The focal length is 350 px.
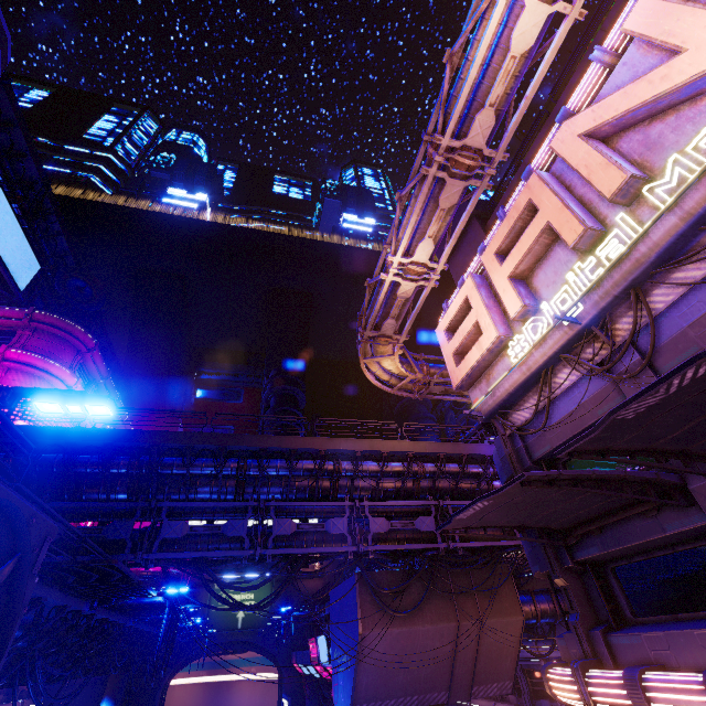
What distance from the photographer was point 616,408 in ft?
16.3

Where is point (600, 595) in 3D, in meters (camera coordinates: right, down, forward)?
(6.73, 6.58, 9.59)

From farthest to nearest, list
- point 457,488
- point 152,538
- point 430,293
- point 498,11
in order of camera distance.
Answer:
point 430,293, point 457,488, point 152,538, point 498,11

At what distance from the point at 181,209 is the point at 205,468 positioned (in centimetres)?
7789

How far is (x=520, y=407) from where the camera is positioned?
12.7m

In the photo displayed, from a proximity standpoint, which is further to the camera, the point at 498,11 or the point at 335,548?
the point at 335,548

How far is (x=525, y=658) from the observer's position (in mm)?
33312

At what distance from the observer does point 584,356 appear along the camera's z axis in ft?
33.9

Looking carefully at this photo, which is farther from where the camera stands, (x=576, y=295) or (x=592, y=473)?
(x=576, y=295)

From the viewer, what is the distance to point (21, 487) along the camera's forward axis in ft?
28.0

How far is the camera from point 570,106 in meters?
11.0

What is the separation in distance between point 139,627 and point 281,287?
60018 mm

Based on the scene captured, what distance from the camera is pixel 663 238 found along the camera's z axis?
7809 millimetres

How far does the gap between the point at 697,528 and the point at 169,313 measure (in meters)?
74.1

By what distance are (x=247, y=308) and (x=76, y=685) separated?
5916 cm

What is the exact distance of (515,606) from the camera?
2105 centimetres

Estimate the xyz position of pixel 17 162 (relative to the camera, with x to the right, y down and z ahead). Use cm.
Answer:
(-3051, -1728, 3206)

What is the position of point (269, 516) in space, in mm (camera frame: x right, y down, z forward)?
(-4284, 8426, 18156)

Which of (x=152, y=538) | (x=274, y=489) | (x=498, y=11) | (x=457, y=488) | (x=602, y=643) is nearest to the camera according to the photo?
(x=602, y=643)

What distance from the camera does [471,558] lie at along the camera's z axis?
64.5 ft

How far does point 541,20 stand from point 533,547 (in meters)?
16.0

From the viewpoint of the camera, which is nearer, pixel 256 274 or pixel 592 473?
pixel 592 473

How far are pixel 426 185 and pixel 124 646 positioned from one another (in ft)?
95.0
